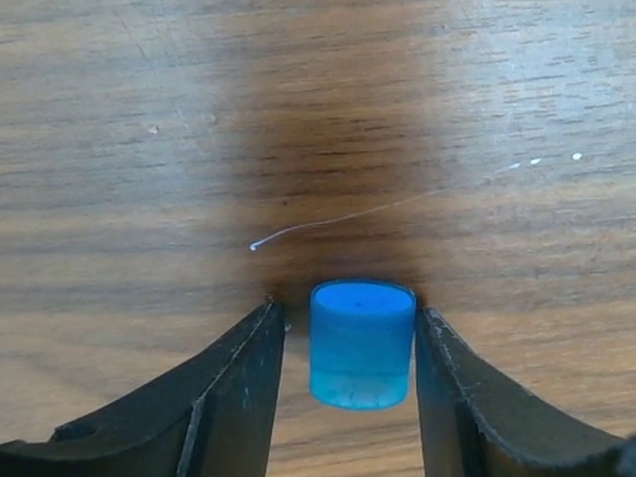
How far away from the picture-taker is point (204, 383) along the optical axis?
0.308ft

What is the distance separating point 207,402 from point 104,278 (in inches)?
2.98

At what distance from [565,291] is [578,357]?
2.5 centimetres

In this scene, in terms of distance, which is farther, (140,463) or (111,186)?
(111,186)

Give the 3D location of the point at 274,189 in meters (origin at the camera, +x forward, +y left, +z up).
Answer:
(0.134, 0.010, 0.011)

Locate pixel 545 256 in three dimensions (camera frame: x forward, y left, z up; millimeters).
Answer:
(140, -58, -5)

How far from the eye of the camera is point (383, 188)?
133 millimetres

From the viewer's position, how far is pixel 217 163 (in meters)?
0.132

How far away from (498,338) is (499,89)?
7.1 cm

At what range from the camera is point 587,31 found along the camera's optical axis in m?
0.111

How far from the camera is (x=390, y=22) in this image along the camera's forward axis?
0.372ft

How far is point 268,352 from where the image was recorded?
123 millimetres

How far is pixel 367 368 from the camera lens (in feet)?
0.461

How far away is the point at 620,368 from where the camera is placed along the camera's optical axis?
0.158 meters

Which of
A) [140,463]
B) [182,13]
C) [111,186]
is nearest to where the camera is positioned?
[140,463]

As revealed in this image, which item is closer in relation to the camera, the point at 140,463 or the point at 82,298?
the point at 140,463

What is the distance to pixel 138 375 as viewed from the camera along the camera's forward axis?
16.7 centimetres

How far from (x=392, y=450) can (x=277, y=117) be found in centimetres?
11.3

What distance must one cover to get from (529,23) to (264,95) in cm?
5.7

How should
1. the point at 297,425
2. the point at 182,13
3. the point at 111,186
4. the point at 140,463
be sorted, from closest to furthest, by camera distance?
the point at 140,463
the point at 182,13
the point at 111,186
the point at 297,425

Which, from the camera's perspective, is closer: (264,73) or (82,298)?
(264,73)

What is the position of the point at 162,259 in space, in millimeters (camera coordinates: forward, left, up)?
(146, 38, -5)

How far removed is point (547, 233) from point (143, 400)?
0.327ft
